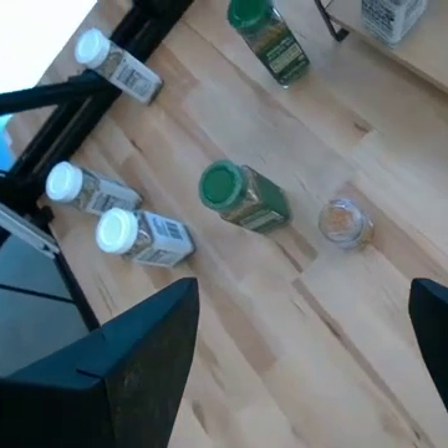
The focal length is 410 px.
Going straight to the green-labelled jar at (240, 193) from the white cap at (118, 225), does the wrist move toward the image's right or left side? right
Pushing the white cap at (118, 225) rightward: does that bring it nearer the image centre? yes
